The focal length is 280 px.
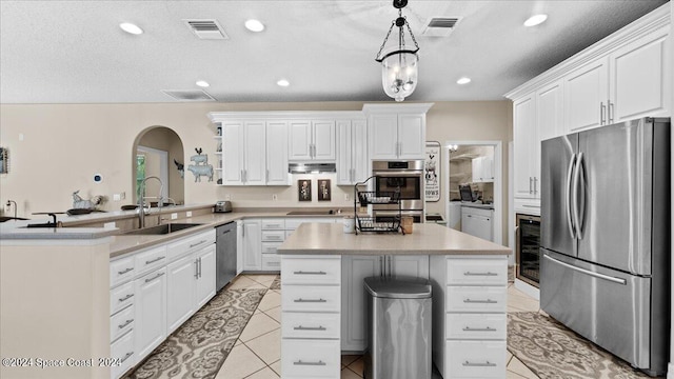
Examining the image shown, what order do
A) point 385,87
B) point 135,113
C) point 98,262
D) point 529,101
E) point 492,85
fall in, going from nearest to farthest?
point 98,262, point 385,87, point 529,101, point 492,85, point 135,113

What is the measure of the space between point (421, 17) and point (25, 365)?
3.53 metres

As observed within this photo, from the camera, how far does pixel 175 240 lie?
2.46m

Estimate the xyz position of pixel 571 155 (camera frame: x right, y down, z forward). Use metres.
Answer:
(2.03, -0.30, 2.43)

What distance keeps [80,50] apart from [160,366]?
10.9 ft

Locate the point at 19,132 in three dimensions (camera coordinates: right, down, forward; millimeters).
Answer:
(-5572, -1007, 4926)

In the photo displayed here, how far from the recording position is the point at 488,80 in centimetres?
394

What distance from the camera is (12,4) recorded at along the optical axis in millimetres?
2283

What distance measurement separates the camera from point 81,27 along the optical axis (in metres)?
2.61

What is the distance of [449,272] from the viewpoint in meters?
1.74

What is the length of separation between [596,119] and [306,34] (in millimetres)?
2766

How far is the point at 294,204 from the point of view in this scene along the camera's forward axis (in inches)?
193

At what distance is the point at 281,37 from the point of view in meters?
2.77

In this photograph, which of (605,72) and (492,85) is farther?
(492,85)

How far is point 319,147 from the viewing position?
14.8 feet

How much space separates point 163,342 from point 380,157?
338 centimetres

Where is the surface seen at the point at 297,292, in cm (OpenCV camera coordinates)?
(-25, 64, 175)

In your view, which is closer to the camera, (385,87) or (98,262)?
(98,262)

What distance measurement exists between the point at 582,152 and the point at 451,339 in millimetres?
1913

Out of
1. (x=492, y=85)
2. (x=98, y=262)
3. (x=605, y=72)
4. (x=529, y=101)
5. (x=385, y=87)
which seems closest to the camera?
(x=98, y=262)

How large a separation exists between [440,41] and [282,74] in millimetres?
1950

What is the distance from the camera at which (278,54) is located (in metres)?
3.13

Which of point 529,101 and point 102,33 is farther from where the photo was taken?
point 529,101
